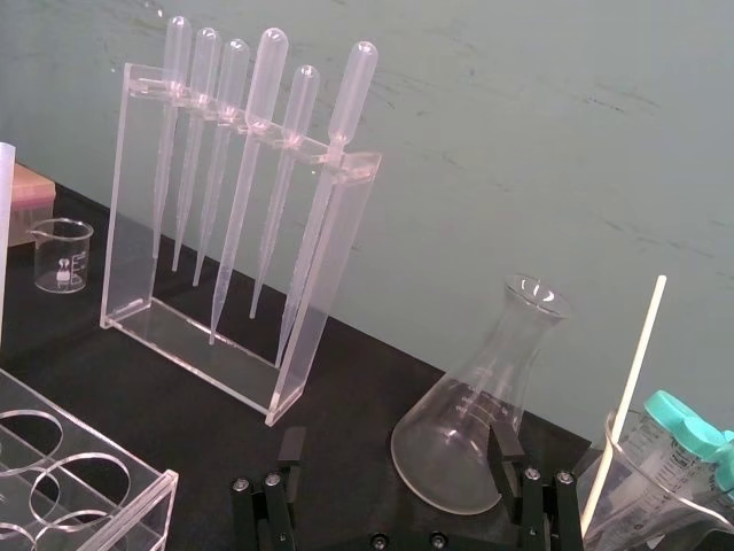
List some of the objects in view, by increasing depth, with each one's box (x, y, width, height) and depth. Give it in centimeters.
1. plastic transfer pipette: [275, 41, 103, 325], 22.6 cm
2. white plastic object: [328, 41, 50, 107], 22.7 cm
3. white plastic object: [244, 28, 45, 102], 22.9 cm
4. plastic transfer pipette: [210, 29, 78, 315], 23.0 cm
5. plastic transfer pipette: [250, 65, 70, 253], 23.0 cm
6. small glass beaker: [584, 411, 150, 140], 24.0 cm
7. plastic transfer pipette: [172, 28, 49, 244], 25.2 cm
8. plastic transfer pipette: [193, 39, 57, 247], 25.2 cm
9. white plastic object: [163, 16, 30, 77], 25.7 cm
10. plastic transfer pipette: [153, 16, 39, 242], 26.0 cm
11. clear acrylic tube rack: [101, 42, 280, 384], 27.1 cm
12. glass erlenmeyer flask: [391, 274, 179, 240], 27.9 cm
13. small glass beaker: [29, 218, 65, 76], 33.5 cm
14. clear acrylic pipette rack: [101, 64, 280, 362], 34.6 cm

